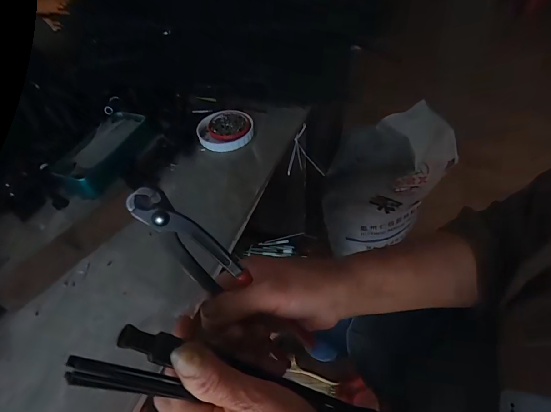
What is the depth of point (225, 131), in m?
0.507
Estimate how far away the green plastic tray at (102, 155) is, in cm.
48.7
